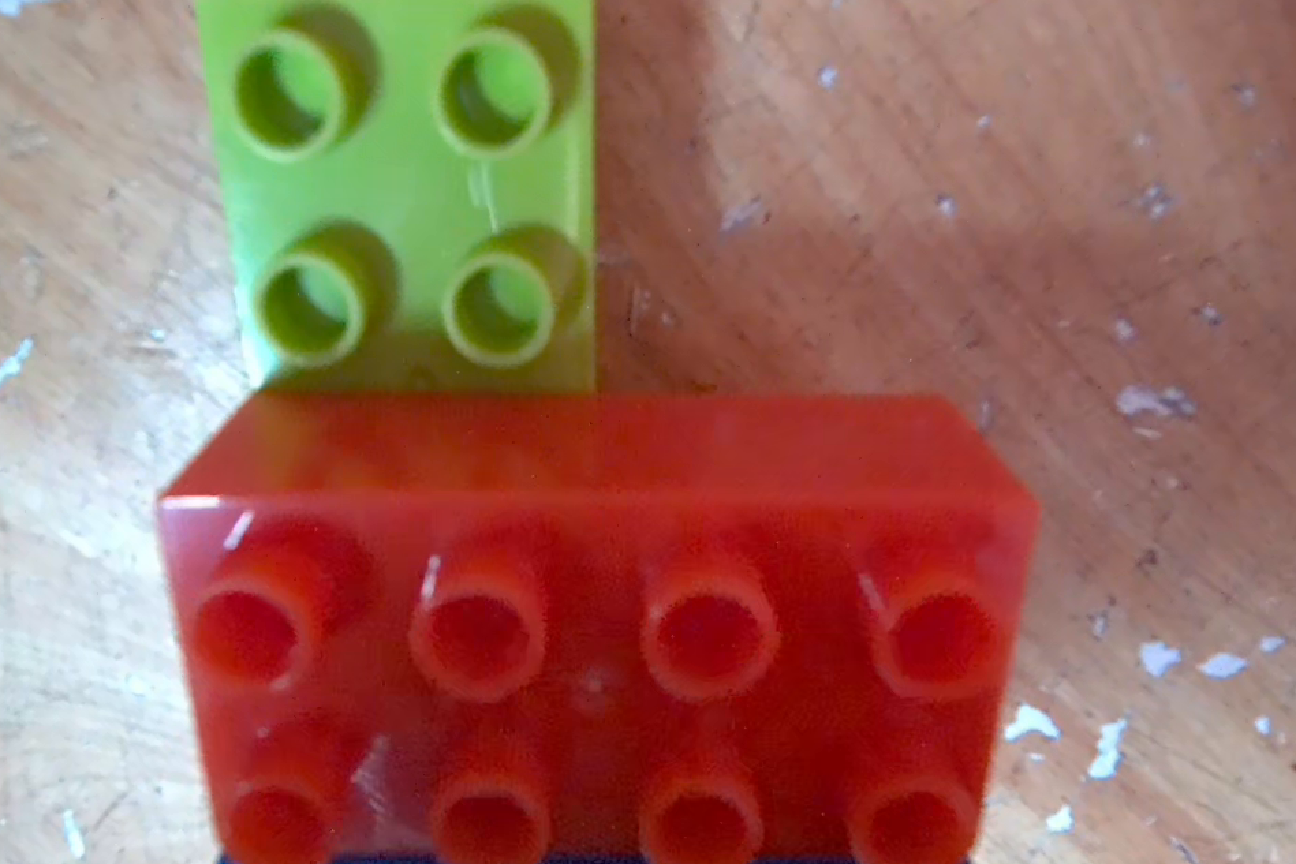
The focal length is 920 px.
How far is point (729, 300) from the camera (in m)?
0.100
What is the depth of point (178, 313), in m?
0.102
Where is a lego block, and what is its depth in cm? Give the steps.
Pixel: (395, 96)
Endpoints: (221, 186), (593, 186)
Size in pixels = 593 - 221 = 372 px
True size ≈ 3.3 cm
Depth = focal length × true size / size in pixels = 920 × 3.3 / 372 = 8.2 cm
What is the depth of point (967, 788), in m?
0.074
